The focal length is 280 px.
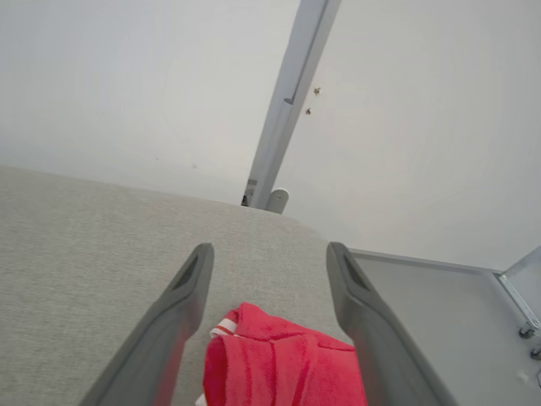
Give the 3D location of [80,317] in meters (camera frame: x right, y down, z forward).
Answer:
(-0.167, 0.101, 0.237)

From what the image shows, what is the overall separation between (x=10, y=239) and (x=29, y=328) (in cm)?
10.7

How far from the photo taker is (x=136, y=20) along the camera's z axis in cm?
36.2

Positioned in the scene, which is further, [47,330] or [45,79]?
[45,79]

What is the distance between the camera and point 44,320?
0.737 feet

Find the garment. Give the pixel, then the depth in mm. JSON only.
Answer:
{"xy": [280, 367], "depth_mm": 216}

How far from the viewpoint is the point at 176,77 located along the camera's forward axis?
1.377 feet

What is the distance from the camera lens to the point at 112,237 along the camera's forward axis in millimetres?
314

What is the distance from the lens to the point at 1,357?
19.5 cm

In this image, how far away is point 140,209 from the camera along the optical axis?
0.37 meters

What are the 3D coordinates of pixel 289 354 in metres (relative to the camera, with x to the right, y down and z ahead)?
(0.016, 0.127, 0.232)

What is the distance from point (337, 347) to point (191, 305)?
0.24m

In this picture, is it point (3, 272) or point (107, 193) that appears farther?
point (107, 193)

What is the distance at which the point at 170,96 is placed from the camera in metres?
0.43

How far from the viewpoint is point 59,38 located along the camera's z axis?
1.169 ft

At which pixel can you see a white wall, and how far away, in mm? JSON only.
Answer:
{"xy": [100, 85], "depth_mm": 405}

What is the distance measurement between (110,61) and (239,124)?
213mm

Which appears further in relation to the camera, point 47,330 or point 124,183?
point 124,183

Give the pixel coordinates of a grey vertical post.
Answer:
[291,96]

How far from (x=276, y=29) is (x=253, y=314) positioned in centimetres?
38.9

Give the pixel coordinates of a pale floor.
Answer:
(438, 316)
